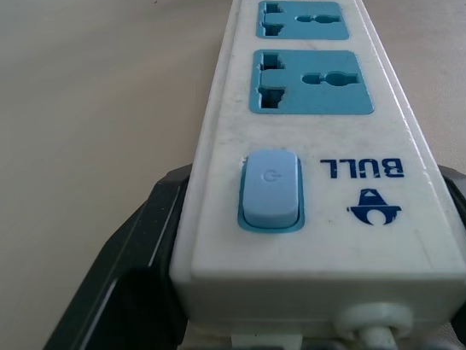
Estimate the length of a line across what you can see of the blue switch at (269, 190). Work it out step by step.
True size ≈ 1.1 cm
Opposite edges: (241, 190), (300, 190)
Size in the image = 300 - 241 = 59 px
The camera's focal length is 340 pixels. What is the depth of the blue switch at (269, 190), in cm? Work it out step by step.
Depth = focal length * true size / size in the image = 340 * 1.1 / 59 = 6.3 cm
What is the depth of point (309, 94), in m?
0.093
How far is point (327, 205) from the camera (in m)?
0.066
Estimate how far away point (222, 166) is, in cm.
7.3
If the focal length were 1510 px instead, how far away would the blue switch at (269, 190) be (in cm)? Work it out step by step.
Depth = focal length * true size / size in the image = 1510 * 1.1 / 59 = 28.2 cm
